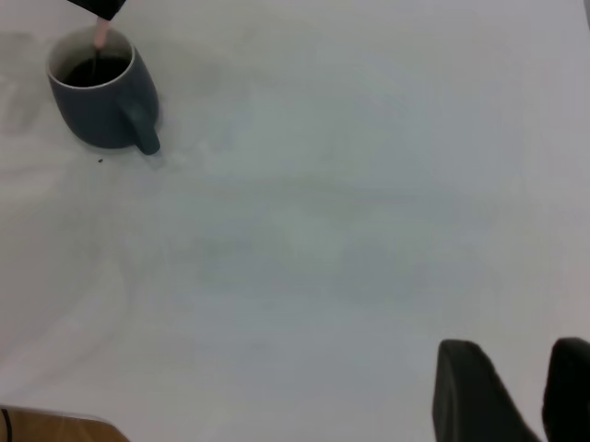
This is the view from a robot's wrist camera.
Is the cup at 96,105 nearer than 20 centimeters to the camera or not?
No

From the camera, how far is pixel 461,261?
52.3 centimeters

Find the depth of pixel 451,104.
61.8 centimeters

What's the z-distance of pixel 560,20 from the camera?
68.6 centimeters

How far is it from pixel 459,427 over to pixel 451,104?
57.4 centimeters

Estimate the real-world distance between pixel 62,280 and the cup at 96,105.
16.3 centimeters

Roughly how far is pixel 560,20 from pixel 81,138 in the actual scene?
57.4 centimeters

Please verify whether the lens is less than 40 centimeters from pixel 542,367.
No

